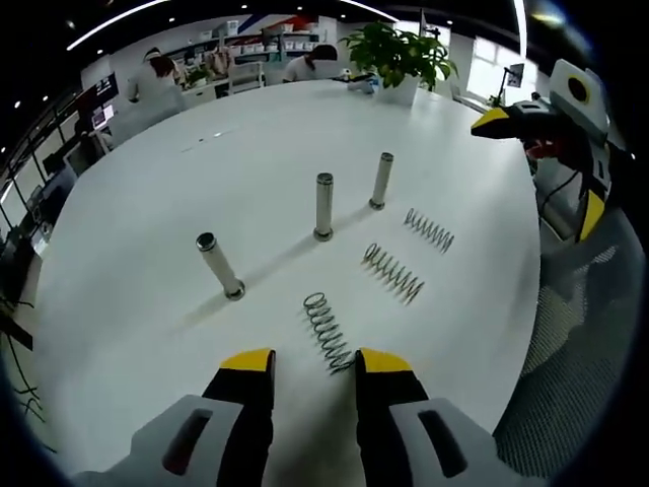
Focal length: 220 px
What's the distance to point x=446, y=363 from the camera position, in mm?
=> 115 millimeters
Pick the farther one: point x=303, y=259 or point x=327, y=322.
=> point x=303, y=259
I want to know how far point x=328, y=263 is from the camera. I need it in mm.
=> 168 millimeters
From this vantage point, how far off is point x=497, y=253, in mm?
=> 176 millimeters
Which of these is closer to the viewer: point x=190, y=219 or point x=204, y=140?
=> point x=190, y=219
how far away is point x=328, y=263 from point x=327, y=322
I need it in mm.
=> 48 millimeters
